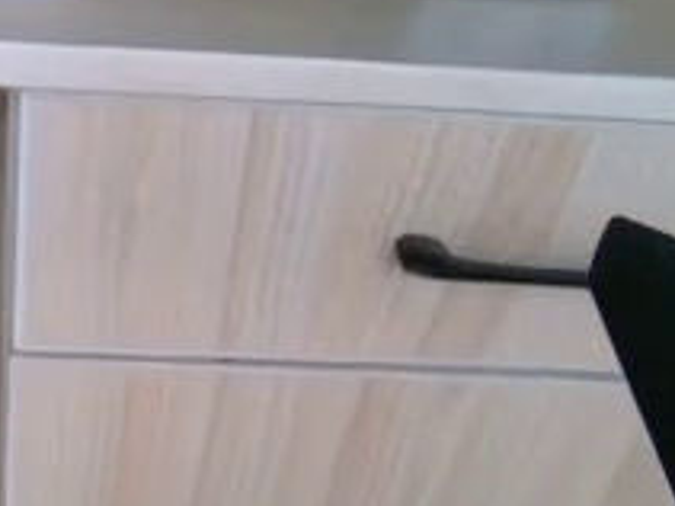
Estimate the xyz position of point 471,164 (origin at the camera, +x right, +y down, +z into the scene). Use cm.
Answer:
(5.3, -3.5, 44.3)

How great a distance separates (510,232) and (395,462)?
151 mm

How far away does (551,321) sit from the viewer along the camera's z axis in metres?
0.512

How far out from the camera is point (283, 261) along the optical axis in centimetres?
45.5

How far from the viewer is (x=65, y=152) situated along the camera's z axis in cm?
39.7

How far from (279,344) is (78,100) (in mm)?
159

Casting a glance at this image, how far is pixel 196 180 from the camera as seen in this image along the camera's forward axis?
0.419m

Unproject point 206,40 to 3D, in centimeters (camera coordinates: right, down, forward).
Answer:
(-5.0, -8.0, 39.5)

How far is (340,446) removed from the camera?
0.539m

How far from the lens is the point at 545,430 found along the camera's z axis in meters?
0.563

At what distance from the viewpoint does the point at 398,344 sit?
0.501 meters

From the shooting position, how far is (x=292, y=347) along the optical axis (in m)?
0.489

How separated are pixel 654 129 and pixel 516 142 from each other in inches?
2.23

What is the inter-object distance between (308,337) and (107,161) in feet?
0.444

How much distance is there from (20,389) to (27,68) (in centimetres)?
16.9

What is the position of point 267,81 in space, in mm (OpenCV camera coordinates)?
(-27, -64, 396)

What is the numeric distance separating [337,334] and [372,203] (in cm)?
7.5

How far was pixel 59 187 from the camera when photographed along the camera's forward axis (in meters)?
0.406
